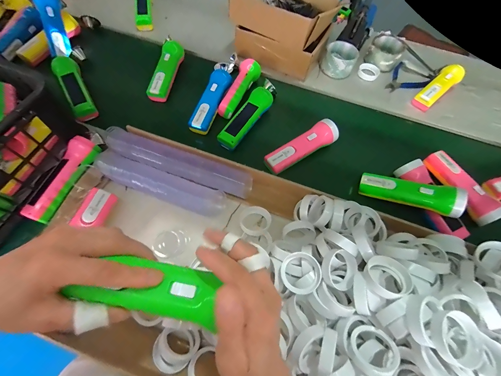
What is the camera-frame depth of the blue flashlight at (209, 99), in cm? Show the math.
Edges: (234, 52), (197, 133)
Actual span across the line of sight ≈ 20.2 cm
Span in the image = sqrt((234 - 197)^2 + (133 - 52)^2) = 89 px
Focal length ≈ 240 px
Distance = focal length * actual span / span in the image = 240 * 20.2 / 89 = 54.5 cm
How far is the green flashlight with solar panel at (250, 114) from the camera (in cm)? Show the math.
Edges: (272, 84), (223, 147)
Actual span across the line of sight ≈ 17.6 cm
Span in the image = sqrt((272 - 223)^2 + (147 - 84)^2) = 80 px
Distance = focal length * actual span / span in the image = 240 * 17.6 / 80 = 52.8 cm
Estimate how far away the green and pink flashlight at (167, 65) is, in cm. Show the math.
Edges: (176, 41), (155, 101)
Actual span across the line of sight ≈ 15.2 cm
Span in the image = sqrt((176 - 155)^2 + (101 - 41)^2) = 64 px
Distance = focal length * actual span / span in the image = 240 * 15.2 / 64 = 57.0 cm
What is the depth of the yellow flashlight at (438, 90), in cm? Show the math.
Edges: (414, 106), (461, 65)
Actual span across the line of sight ≈ 15.7 cm
Span in the image = sqrt((461 - 414)^2 + (106 - 65)^2) = 62 px
Distance = focal length * actual span / span in the image = 240 * 15.7 / 62 = 60.8 cm
